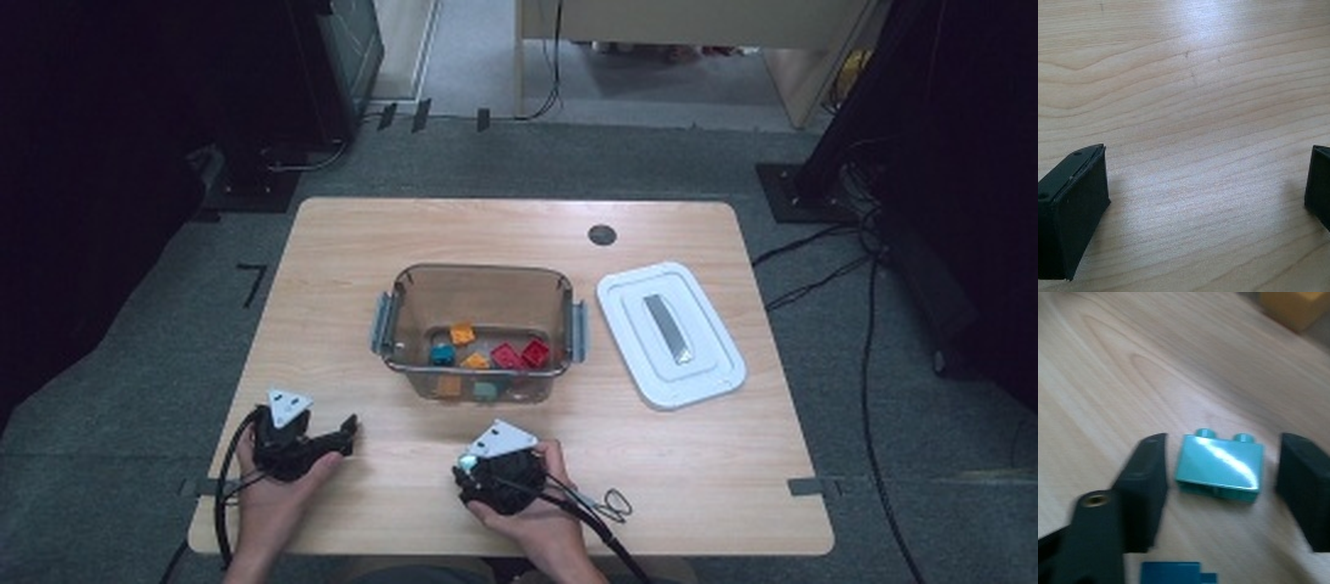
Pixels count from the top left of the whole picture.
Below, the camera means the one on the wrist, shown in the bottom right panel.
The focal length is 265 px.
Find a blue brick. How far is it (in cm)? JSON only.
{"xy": [1176, 572], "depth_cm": 7.3}
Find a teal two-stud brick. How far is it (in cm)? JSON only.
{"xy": [1219, 469], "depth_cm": 9.7}
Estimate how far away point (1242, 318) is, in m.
0.155
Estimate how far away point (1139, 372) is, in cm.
14.1
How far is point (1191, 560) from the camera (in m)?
0.098
